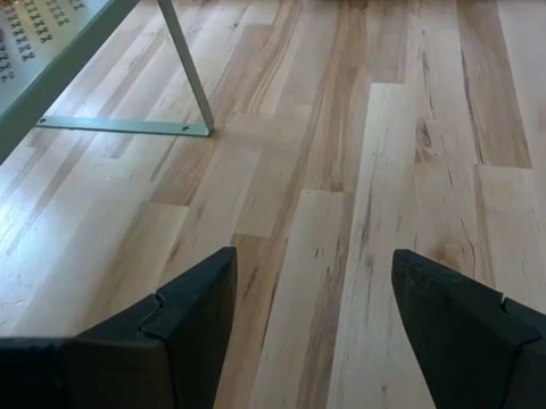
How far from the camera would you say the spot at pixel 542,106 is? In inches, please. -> 12.8
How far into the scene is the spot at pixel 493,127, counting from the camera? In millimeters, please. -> 317
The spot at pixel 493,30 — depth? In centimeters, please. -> 40.8
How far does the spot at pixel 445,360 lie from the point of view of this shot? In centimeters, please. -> 7.7
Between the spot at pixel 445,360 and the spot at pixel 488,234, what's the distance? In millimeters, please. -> 214
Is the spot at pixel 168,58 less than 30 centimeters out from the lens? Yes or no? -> No
